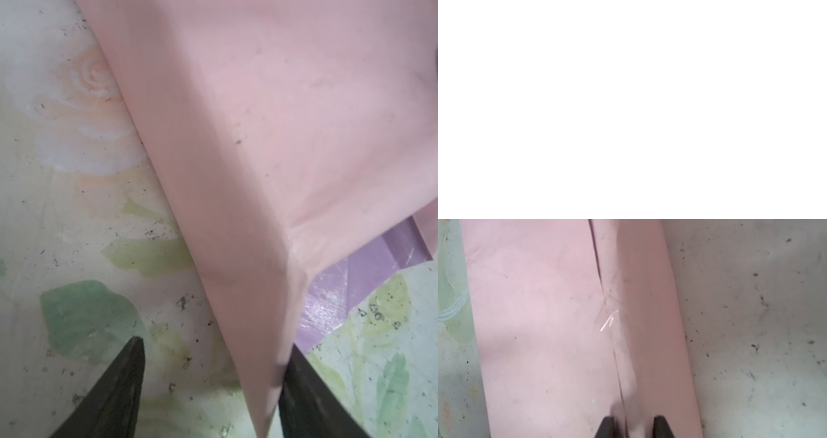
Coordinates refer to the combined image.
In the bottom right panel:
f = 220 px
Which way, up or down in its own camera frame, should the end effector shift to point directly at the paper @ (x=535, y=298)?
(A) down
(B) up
(B) up

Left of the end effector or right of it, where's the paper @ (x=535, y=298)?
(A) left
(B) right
(A) left

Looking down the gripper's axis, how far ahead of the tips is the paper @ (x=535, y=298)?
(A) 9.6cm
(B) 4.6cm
(B) 4.6cm

